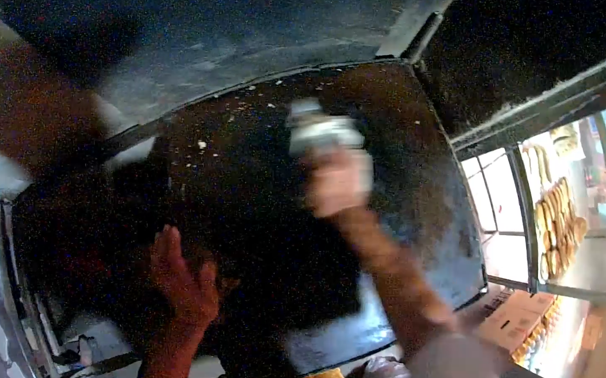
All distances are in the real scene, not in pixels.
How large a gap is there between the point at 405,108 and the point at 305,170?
0.29 meters

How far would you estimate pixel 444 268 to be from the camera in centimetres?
45.9

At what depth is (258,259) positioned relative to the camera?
43.9cm

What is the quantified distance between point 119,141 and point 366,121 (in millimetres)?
547

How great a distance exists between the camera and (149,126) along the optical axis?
485 millimetres

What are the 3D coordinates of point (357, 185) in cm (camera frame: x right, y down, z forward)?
(9.3, -0.7, 43.4)

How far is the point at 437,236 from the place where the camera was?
475 millimetres

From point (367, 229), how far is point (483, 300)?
1.190 feet

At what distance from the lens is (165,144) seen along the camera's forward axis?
479 mm

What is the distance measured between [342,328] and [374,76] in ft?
1.81

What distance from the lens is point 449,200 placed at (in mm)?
498

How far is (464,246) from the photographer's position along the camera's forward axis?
477mm

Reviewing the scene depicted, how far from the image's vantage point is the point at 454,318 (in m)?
0.43

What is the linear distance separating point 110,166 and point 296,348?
1.846 feet

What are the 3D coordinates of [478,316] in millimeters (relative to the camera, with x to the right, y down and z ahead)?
(412, 279, 433)

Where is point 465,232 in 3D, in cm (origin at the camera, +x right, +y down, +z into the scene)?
(36.7, 8.9, 48.6)

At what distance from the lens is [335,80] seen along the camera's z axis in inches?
21.06
